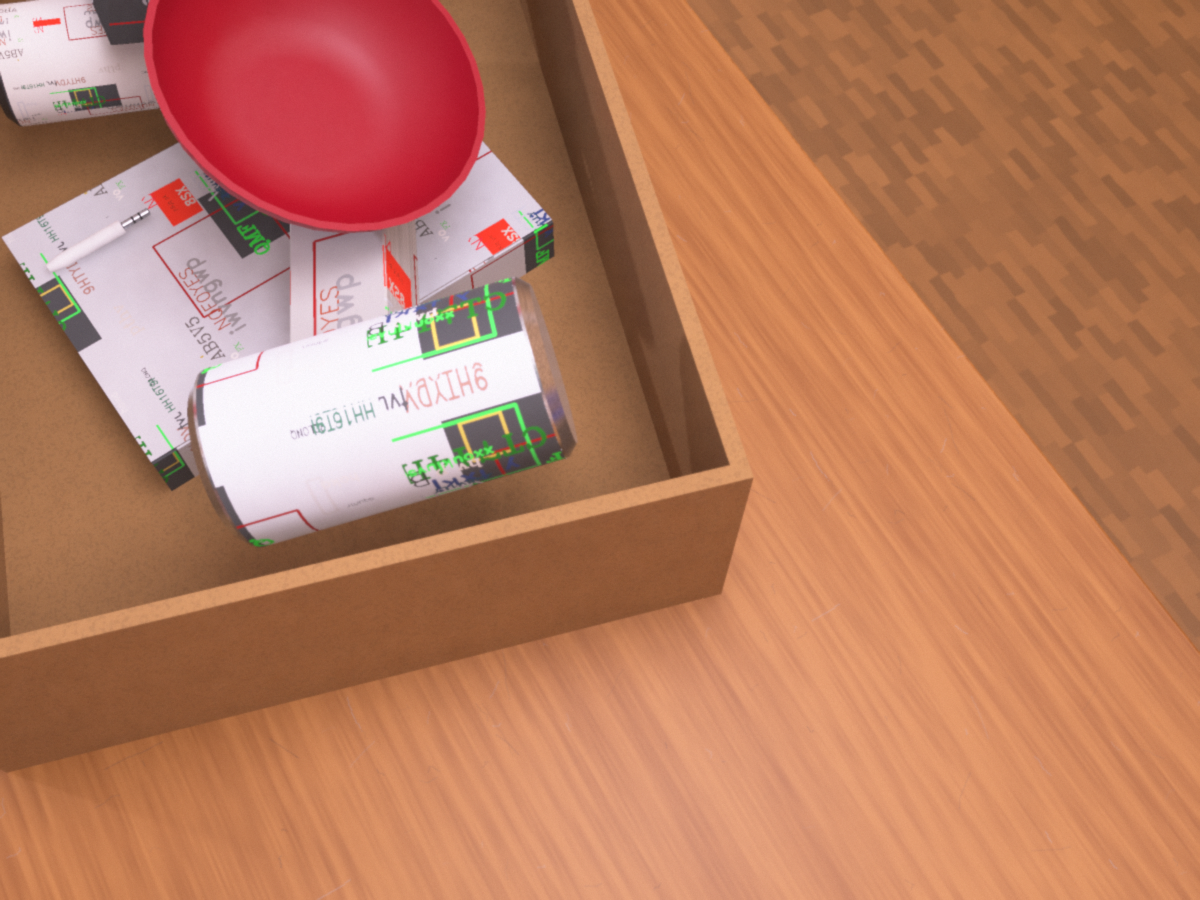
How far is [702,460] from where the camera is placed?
50.3 centimetres

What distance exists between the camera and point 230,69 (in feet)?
1.769

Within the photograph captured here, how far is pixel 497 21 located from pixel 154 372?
0.271m

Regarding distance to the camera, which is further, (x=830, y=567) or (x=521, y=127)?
(x=521, y=127)

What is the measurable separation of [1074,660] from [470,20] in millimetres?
440

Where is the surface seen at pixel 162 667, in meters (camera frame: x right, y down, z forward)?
(-0.156, 0.078, 0.469)

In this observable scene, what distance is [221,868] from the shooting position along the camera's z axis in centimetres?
51.2

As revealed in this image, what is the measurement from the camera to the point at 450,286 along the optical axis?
0.595 metres

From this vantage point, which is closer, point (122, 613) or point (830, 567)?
point (122, 613)

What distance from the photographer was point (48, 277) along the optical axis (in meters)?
0.592

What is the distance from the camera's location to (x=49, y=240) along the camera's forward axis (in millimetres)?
600

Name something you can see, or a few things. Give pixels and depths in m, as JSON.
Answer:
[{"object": "plug", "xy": [94, 242], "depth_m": 0.592}, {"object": "bowl", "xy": [320, 104], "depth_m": 0.554}]

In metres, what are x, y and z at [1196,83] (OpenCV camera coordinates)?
(0.699, -0.429, 1.539)

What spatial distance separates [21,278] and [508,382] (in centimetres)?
32.0

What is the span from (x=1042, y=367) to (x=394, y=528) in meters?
0.978

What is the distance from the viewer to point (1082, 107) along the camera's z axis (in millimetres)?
1521

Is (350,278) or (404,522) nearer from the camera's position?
(350,278)

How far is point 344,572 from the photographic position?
1.438 feet
